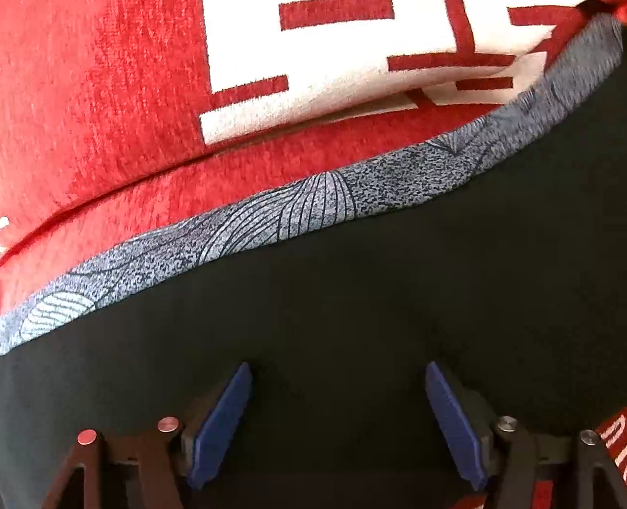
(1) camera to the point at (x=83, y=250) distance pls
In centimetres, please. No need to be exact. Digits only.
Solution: 18
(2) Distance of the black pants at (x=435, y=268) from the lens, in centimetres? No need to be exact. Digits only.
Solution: 12
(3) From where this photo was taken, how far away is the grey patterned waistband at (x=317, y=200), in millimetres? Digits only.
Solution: 142
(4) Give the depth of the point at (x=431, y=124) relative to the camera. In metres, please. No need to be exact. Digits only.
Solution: 0.20
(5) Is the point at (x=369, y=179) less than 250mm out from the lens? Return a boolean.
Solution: True
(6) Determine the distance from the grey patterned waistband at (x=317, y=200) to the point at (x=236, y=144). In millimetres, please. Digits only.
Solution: 95
